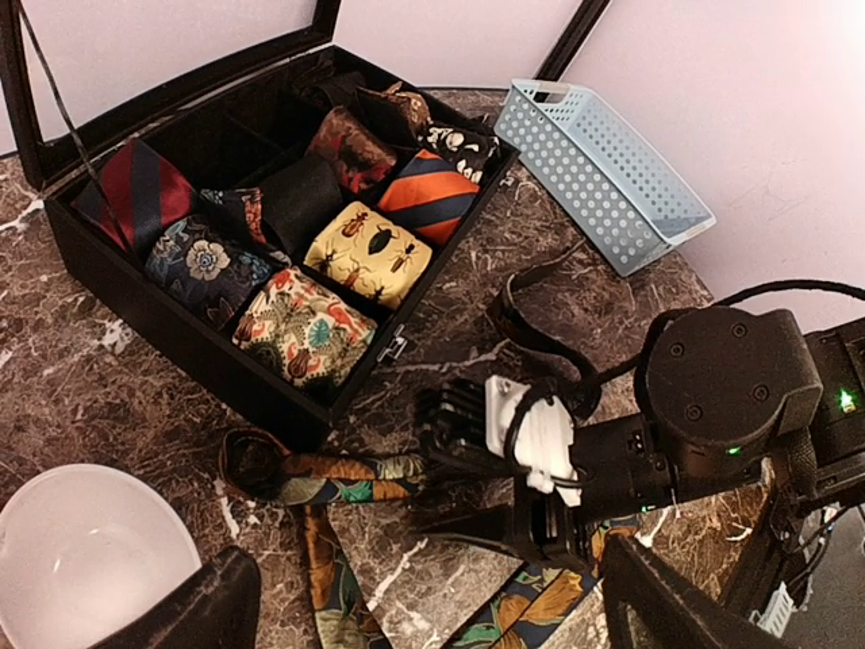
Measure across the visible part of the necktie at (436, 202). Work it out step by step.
Real size ≈ 5.9 cm
Endpoints: (398, 177), (460, 218)
Apparent size = √((460 − 398)² + (218 − 177)²) = 74 px
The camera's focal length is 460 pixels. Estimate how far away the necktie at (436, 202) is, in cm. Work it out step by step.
Distance from the camera = focal length × real size ÷ apparent size = 460 × 5.9 ÷ 74 = 36.7 cm
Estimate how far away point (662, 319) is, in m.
0.181
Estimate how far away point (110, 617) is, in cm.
17.8
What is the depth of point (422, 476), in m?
0.301
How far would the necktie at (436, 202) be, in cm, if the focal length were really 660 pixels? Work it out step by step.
Distance from the camera = focal length × real size ÷ apparent size = 660 × 5.9 ÷ 74 = 52.6 cm
